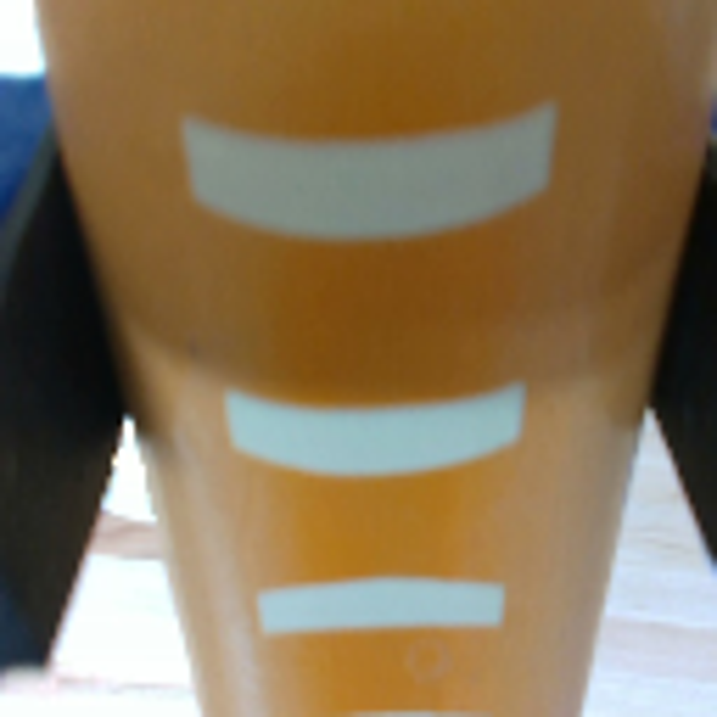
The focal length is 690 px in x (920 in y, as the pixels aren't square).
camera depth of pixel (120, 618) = 46 centimetres
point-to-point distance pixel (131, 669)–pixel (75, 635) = 4 centimetres
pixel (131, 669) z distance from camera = 48 centimetres
